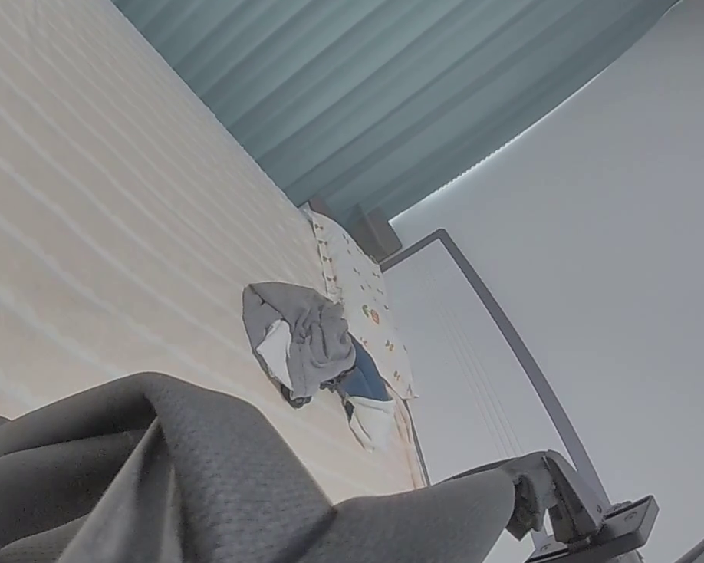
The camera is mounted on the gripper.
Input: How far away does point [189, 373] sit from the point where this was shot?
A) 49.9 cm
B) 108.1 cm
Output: A
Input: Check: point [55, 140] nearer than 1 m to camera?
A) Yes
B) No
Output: A
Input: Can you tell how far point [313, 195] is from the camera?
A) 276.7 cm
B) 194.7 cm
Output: B
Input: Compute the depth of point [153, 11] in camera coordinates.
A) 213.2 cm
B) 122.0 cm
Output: B
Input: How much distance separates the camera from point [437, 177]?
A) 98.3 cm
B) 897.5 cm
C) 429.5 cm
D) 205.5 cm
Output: D
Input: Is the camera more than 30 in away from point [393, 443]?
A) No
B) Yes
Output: B
